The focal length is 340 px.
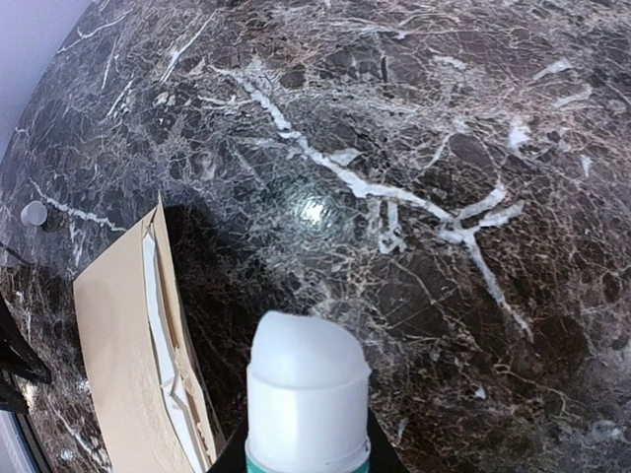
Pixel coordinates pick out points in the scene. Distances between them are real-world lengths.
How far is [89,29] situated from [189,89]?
1.250 feet

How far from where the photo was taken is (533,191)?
106 mm

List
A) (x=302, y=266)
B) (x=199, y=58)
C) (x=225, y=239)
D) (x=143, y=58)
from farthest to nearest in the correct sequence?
(x=143, y=58)
(x=199, y=58)
(x=225, y=239)
(x=302, y=266)

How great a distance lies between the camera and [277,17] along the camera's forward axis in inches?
7.31

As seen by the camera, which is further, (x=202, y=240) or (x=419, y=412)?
(x=202, y=240)

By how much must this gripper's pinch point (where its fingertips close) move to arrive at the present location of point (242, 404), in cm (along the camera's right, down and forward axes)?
(-2.9, 2.2, 4.3)

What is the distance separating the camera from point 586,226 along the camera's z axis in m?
0.095

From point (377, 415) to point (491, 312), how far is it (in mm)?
56

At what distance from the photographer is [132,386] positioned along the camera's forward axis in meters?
0.160

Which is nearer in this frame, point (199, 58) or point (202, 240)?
point (202, 240)

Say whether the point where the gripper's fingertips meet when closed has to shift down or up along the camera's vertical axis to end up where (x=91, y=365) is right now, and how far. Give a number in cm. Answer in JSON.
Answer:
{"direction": "down", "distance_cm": 3.4}

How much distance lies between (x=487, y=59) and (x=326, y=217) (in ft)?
0.342

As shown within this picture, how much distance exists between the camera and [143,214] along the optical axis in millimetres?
192

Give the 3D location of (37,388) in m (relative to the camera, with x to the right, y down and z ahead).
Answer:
(-0.250, 0.141, 0.224)

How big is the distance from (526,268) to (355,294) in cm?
6.6

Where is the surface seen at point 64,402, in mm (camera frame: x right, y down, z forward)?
(-193, 132, 200)

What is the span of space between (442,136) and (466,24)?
0.224 feet

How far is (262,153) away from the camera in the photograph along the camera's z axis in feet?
0.533

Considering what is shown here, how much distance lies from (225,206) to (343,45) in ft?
0.342

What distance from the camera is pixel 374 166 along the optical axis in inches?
5.36

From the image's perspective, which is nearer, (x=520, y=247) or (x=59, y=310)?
(x=520, y=247)

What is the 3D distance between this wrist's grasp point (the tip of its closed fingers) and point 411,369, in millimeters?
43

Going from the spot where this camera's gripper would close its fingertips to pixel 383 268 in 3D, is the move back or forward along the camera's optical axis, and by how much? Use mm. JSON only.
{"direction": "forward", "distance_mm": 32}

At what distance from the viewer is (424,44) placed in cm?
13.8

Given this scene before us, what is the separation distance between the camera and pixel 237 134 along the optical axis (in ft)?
0.567

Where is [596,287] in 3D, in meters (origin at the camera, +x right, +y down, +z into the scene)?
(0.104, 0.018, 0.089)

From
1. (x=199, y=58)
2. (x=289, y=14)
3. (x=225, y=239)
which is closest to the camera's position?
(x=225, y=239)
